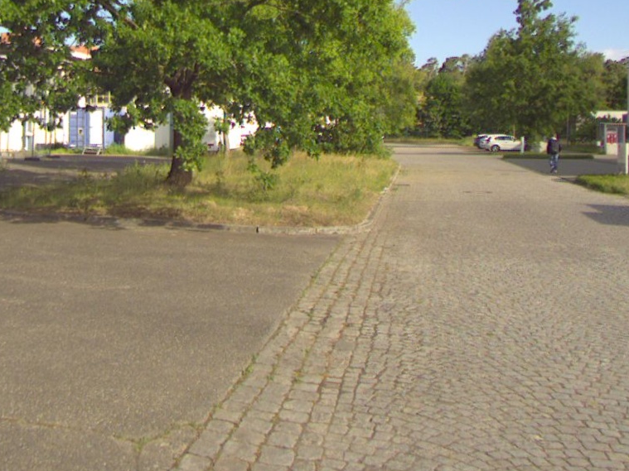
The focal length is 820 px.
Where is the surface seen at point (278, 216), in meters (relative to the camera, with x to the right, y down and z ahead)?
(-0.61, -0.29, 13.65)

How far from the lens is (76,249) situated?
9.83 m

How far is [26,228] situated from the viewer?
11645mm

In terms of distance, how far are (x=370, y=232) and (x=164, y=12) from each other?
5.20 metres

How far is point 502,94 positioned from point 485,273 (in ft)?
189

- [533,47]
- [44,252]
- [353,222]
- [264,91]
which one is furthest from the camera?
[533,47]

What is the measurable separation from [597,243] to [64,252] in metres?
7.23

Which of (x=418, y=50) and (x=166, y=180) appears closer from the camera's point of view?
(x=166, y=180)

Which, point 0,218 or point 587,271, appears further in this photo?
point 0,218

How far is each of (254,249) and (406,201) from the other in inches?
382

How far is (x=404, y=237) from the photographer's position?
13.0 metres

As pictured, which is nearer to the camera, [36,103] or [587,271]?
[587,271]

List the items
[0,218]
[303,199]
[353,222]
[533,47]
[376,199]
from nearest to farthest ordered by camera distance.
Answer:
[0,218]
[353,222]
[303,199]
[376,199]
[533,47]

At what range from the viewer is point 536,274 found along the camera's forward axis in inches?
383

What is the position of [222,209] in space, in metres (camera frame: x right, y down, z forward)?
(-1.51, -0.38, 13.74)

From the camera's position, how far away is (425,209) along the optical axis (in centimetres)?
1788

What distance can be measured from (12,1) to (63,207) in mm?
3833

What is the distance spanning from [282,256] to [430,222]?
5.58 metres

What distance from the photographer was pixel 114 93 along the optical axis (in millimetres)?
12124

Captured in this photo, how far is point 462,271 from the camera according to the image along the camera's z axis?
32.2 feet

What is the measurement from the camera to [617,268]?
1038 cm

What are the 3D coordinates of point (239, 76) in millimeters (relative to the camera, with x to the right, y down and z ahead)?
(-1071, -2228, 12030)

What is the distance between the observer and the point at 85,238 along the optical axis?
35.3ft
